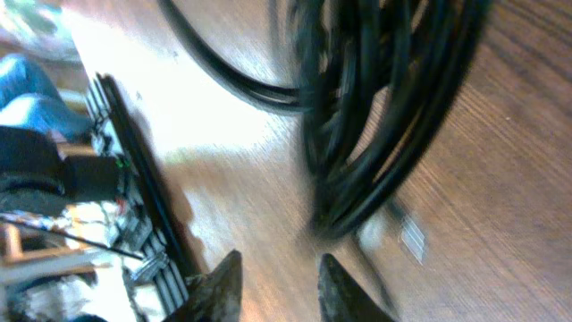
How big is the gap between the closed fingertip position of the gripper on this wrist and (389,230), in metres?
0.124

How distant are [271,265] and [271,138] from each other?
0.374 feet

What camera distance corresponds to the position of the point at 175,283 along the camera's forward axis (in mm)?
321

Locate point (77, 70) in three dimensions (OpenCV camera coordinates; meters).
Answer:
(-1.586, -0.692, 2.209)

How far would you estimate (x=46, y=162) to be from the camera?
0.303 m

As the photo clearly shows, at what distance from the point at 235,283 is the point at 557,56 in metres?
0.186

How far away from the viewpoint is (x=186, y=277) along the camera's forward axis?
31.8cm

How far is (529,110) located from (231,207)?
0.797ft

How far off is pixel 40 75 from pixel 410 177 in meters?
1.918

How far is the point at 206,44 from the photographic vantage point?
1.058 ft

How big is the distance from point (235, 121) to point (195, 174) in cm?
8.6

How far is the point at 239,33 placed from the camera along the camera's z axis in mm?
290

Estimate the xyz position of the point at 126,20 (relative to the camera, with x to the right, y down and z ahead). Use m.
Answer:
(-0.245, -0.218, 0.449)

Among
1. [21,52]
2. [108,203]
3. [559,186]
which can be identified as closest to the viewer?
[559,186]

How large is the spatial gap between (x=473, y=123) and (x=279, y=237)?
169mm

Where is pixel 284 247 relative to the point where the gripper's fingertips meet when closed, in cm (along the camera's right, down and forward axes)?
(0.1, 4.0, 15.6)

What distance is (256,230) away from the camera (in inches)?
10.68

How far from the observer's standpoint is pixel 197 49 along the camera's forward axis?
33.2 centimetres

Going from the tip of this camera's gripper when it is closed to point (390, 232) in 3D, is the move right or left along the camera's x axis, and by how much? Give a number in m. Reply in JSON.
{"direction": "right", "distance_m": 0.072}

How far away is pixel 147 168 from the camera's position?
392 millimetres

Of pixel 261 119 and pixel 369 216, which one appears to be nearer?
pixel 369 216

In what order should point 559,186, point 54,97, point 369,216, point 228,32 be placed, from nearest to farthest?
point 559,186 → point 369,216 → point 228,32 → point 54,97

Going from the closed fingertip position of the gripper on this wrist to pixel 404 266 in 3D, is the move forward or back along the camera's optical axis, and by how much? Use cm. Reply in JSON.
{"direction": "forward", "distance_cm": 9.4}

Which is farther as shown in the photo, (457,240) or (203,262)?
(203,262)

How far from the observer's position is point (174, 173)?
0.357m

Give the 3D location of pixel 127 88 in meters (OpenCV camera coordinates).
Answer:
(-0.240, -0.111, 0.443)

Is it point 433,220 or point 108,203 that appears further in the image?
point 108,203
